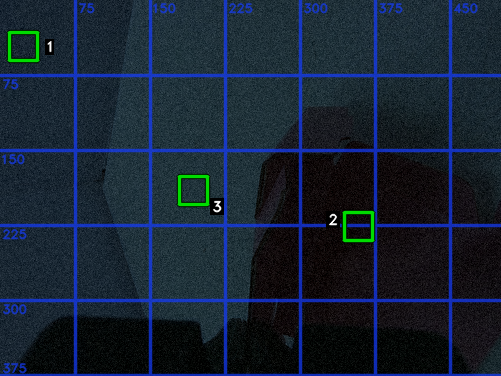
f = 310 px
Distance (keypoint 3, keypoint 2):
23.4 cm
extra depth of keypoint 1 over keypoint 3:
9.9 cm
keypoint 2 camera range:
17.9 cm
